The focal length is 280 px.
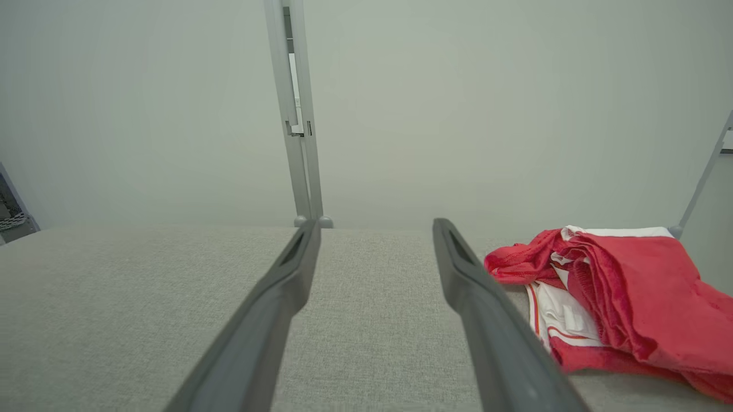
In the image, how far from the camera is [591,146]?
2.095 ft

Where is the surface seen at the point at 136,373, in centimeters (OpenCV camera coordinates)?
(-20.1, 14.9, 24.1)

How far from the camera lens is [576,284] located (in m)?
0.29

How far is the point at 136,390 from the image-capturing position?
0.23 m

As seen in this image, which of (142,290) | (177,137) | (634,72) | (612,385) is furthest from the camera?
(177,137)

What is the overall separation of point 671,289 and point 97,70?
1.13 meters

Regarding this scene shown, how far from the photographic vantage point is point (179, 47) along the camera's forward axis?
25.51 inches

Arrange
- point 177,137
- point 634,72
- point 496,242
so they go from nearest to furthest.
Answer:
1. point 496,242
2. point 634,72
3. point 177,137

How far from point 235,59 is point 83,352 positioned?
2.025ft

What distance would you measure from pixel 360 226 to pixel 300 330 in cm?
52.0

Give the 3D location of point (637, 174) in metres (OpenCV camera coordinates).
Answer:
(0.651, -0.071, 0.651)

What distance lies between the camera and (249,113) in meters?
0.70

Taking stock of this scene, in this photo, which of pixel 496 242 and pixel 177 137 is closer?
pixel 496 242

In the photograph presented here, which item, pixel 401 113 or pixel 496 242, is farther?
pixel 401 113

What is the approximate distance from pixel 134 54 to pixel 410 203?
0.77 m

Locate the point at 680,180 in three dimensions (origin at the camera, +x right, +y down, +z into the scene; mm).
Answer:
(756, -58, 641)

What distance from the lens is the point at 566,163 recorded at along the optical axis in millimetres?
661

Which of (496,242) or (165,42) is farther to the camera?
(165,42)

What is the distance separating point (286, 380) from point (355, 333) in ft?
0.24

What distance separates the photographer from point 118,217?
34.10 inches

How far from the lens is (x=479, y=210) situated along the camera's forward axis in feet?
2.41

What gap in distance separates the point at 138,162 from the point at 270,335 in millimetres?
956

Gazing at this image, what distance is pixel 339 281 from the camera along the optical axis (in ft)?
1.14
